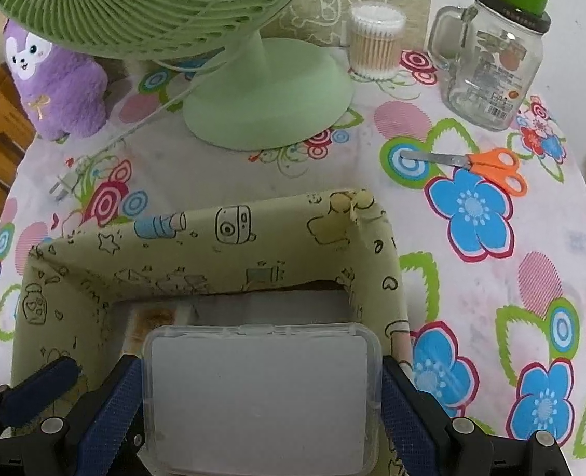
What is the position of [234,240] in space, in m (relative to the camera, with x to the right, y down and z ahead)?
(-0.027, 0.001, 0.145)

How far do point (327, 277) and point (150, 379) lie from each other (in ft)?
0.39

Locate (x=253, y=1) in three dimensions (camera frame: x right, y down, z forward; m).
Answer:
(-0.017, -0.129, 0.138)

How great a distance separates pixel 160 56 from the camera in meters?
0.18

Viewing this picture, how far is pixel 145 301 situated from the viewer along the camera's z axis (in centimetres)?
20.8

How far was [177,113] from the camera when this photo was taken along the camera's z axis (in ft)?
1.04

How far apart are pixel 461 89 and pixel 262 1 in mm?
212

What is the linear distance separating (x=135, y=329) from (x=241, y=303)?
0.07 meters

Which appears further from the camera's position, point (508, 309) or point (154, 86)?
point (154, 86)

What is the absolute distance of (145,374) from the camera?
0.10 m

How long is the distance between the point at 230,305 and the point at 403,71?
313 mm

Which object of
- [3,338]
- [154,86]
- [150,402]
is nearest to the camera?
[150,402]

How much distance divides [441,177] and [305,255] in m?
0.16

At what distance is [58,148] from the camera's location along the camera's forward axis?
32.9 cm

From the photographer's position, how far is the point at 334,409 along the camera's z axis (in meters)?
0.09

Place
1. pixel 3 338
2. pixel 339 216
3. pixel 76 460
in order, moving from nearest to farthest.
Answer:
pixel 76 460 → pixel 339 216 → pixel 3 338

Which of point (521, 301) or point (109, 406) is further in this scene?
point (521, 301)

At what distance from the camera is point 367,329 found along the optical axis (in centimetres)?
10.3

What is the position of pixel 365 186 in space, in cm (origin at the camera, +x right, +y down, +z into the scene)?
(5.9, -4.3, 25.4)

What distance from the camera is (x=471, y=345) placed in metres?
0.19

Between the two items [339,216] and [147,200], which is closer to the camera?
[339,216]

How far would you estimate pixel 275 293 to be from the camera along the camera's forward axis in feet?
0.70

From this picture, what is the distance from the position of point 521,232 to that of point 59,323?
1.161ft
